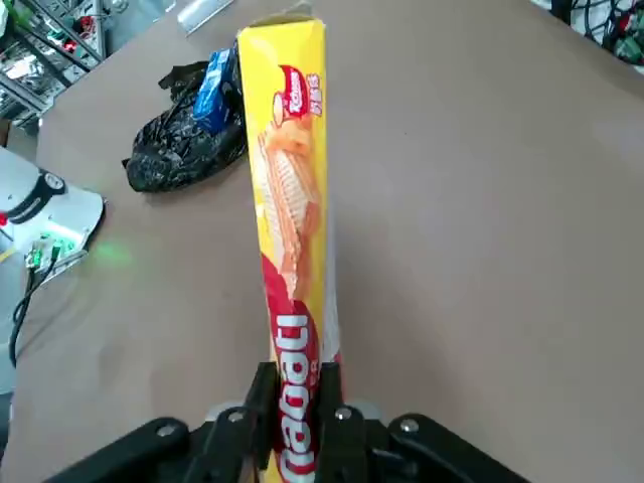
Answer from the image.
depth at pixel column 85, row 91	1194 millimetres
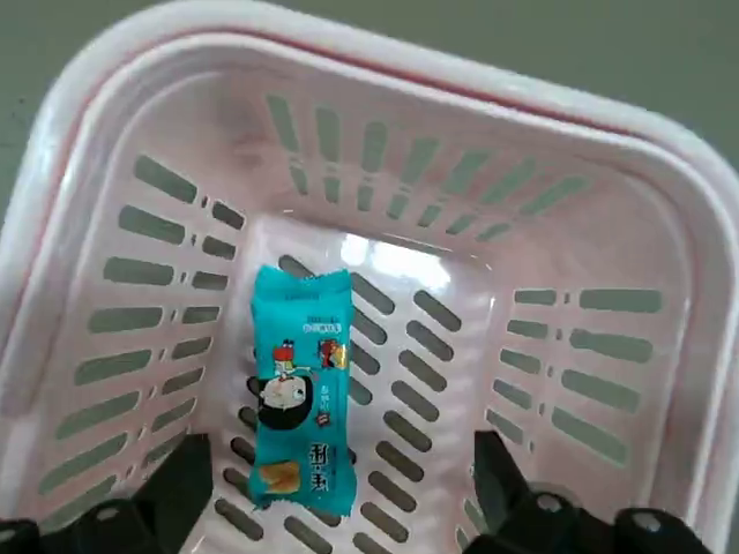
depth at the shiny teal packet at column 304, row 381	228 millimetres
